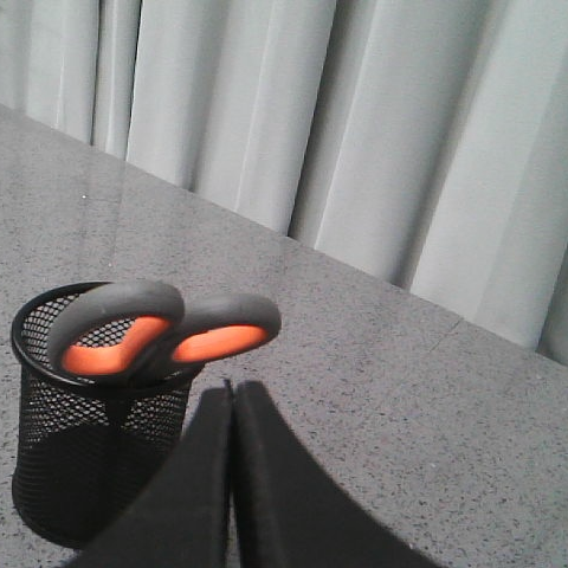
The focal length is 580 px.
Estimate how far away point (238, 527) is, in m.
0.10
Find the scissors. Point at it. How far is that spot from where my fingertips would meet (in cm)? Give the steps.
Where the fingertips would meet: at (238, 428), depth ≈ 11.7 cm
Scissors: at (131, 334), depth ≈ 20.2 cm
Ahead = object depth - fingertip depth = 20.2 - 11.7 = 8.5 cm
Right of the fingertips ≈ -3.7 cm
Down from the fingertips ≈ -1.0 cm
Straight-line distance = √(ahead² + right² + down²) = √(8.5² + (-3.7)² + (-1.0)²) = 9.3 cm
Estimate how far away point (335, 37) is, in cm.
61.9
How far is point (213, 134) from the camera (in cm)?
74.1
